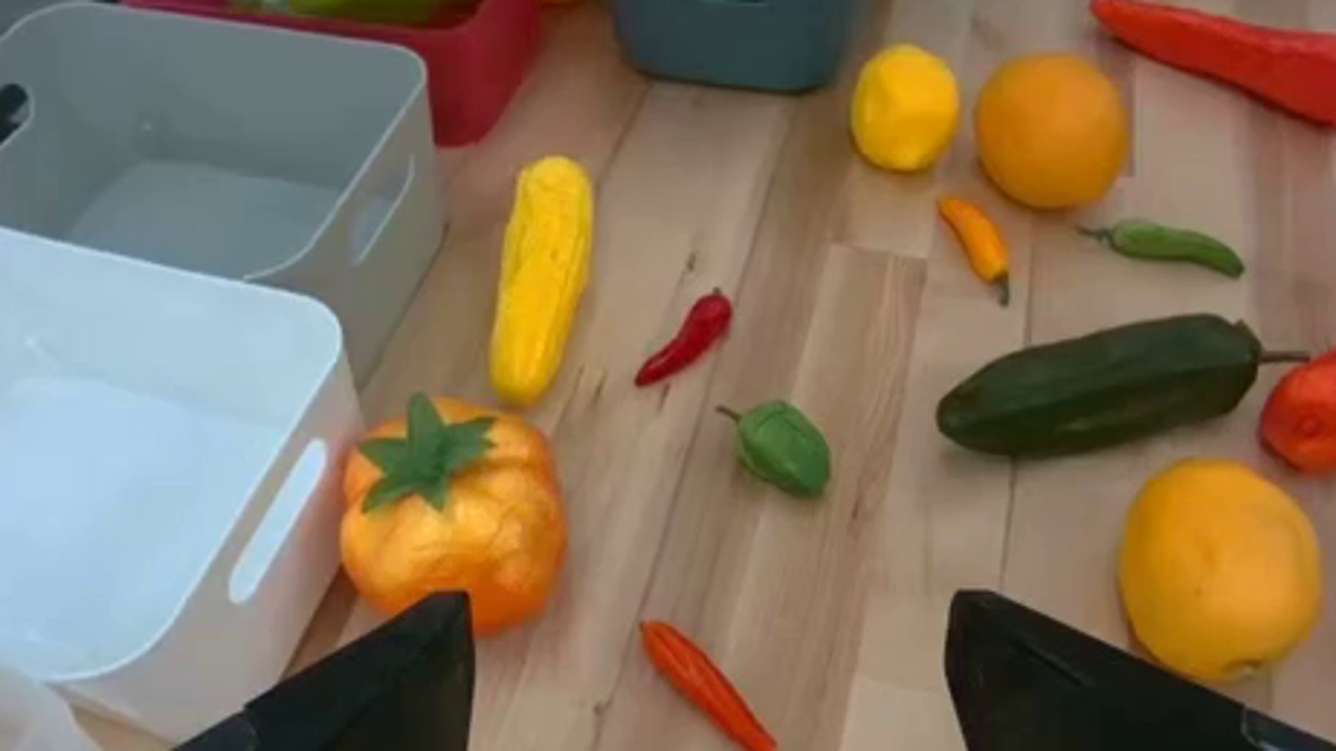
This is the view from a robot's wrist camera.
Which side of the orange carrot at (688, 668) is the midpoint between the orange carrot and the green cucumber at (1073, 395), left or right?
right
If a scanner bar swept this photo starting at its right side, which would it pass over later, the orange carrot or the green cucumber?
the orange carrot
